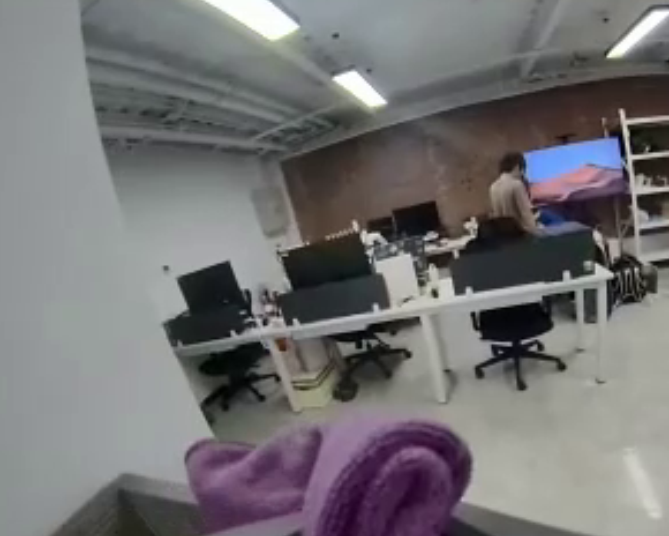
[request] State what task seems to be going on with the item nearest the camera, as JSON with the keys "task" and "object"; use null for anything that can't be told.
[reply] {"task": null, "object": "rolled or folded purple cloth"}
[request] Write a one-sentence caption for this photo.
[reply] A rolled purple cloth sits in the foreground of an office with white desks, black chairs and a person near a large screen.
[request] Tell me the distance from the viewpoint to the surface at x=363, y=285.
[reply] 7.1 feet or so.
[request] Give the range difference of the surface at x=644, y=299 relative to the cloth at x=372, y=532.
[reply] About 8.1 feet further away.
[request] In this picture, how far from the camera is the surface at x=227, y=423?
[reply] 7.6 feet, roughly.
[request] How far is the surface at x=197, y=183 from where the picture was taken?
[reply] Maybe 11.7 feet.
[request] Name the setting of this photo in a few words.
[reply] An open-plan office
